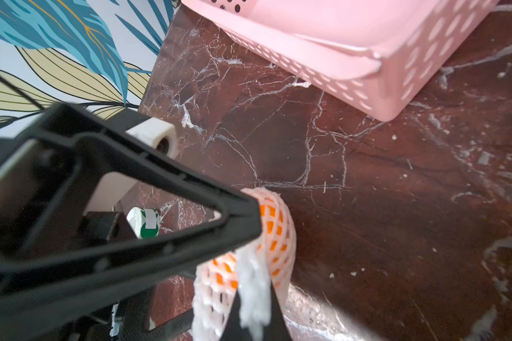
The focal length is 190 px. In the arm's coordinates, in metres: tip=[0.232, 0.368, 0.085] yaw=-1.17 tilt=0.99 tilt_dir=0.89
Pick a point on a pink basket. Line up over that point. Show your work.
Pink basket: at (354, 31)
Where the gripper would land: (255, 277)
Error right in the image ~ 0.064 m
Error up in the image ~ 0.182 m
Image right, in the arm's axes = (cos(yaw), sin(yaw)) = (cos(-1.17), sin(-1.17)) = (0.390, -0.921)
Image up, in the arm's axes = (-sin(yaw), cos(yaw)) = (0.921, 0.390)
Move = error right * image right + error up * image up = 0.064 * (0.390, -0.921) + 0.182 * (0.921, 0.390) = (0.193, 0.012) m
New position = tip + move = (0.232, 0.368) + (0.193, 0.012) = (0.425, 0.380) m
Distance to move = sqrt(0.193**2 + 0.012**2) = 0.193 m
Already lined up (within 0.02 m)? 0.193 >= 0.02, so no
